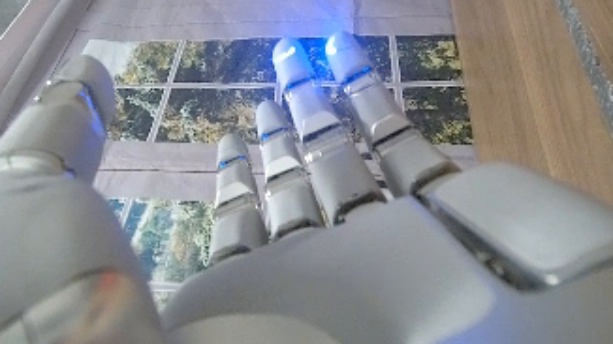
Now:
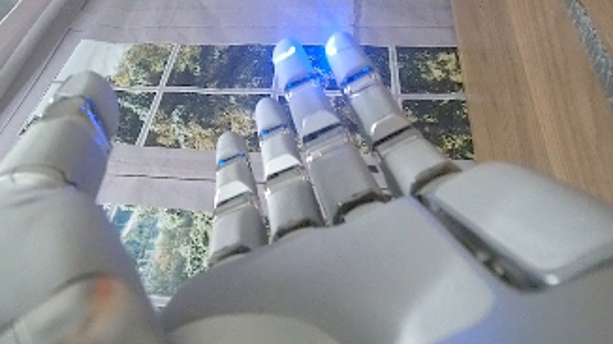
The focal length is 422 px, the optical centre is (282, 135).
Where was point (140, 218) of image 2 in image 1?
[154, 211]
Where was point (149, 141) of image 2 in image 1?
[160, 137]
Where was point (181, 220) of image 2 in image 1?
[194, 211]
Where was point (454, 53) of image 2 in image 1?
[452, 41]
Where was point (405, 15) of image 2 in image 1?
[404, 5]
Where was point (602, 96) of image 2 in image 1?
[587, 83]
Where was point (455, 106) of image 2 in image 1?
[454, 92]
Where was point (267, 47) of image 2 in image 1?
[270, 42]
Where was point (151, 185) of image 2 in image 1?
[163, 178]
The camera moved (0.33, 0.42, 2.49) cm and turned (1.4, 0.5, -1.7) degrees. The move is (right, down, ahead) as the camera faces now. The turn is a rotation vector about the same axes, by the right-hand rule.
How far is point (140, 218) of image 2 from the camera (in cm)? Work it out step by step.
Match in image 1: (154, 211)
Lens distortion: small, but non-square pixels can throw off triangulation
Estimated depth ≈ 55.8 cm
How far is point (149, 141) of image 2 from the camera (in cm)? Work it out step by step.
Match in image 1: (160, 137)
Lens distortion: small
Without the rotation = (160, 137) rotated by (-1.4, -0.5, 1.7) degrees = (156, 144)
Parallax in x = 156 - 149 = 7 px, too small to triangulate
Estimated depth ≈ 64.3 cm
